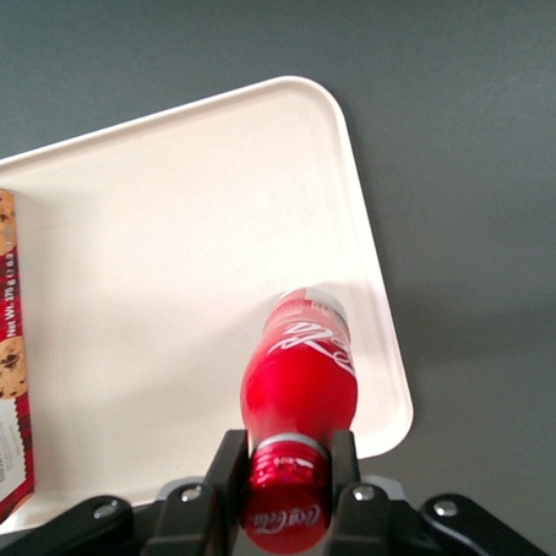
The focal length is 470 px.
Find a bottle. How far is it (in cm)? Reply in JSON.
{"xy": [298, 397], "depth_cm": 17.4}
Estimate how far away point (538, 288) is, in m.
0.331
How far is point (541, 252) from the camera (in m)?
0.326
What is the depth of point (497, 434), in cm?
35.5
